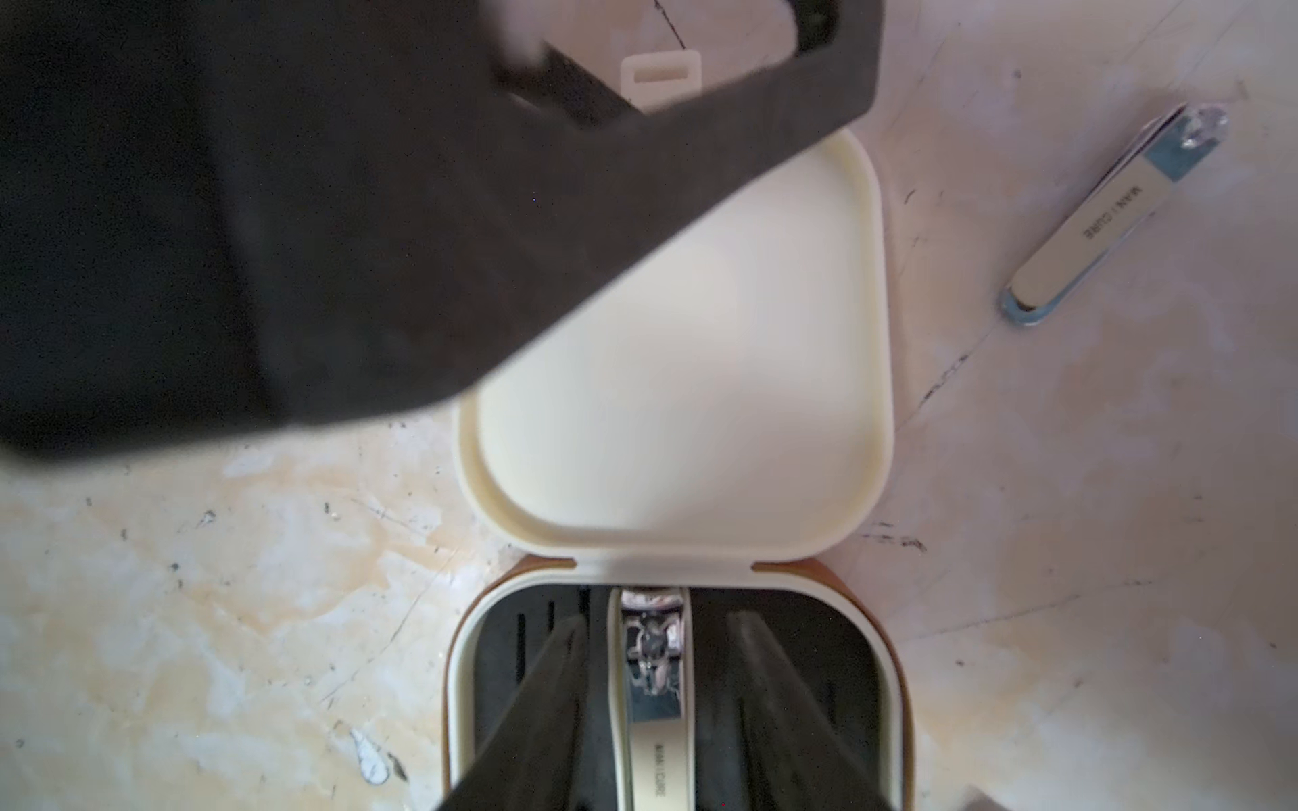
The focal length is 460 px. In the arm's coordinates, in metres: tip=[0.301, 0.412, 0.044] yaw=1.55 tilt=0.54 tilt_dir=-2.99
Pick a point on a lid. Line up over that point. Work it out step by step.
Lid: pixel (687, 426)
Where the gripper would land: (657, 632)
Error right in the image ≈ 0.006 m
Error up in the image ≈ 0.046 m
Image right, in the arm's axes = (cos(yaw), sin(yaw)) = (cos(1.55), sin(1.55)) = (0.021, 1.000)
Image up, in the arm's axes = (-sin(yaw), cos(yaw)) = (-1.000, 0.021)
Move = error right · image right + error up · image up = 0.006 · (0.021, 1.000) + 0.046 · (-1.000, 0.021) = (-0.046, 0.007) m
Goal = tip + move = (0.301, 0.412) + (-0.046, 0.007) = (0.255, 0.419) m
Distance to move = √((-0.046)² + 0.007²) = 0.047 m
Lined up already (within 0.02 m)? 0.047 ≥ 0.02, so no
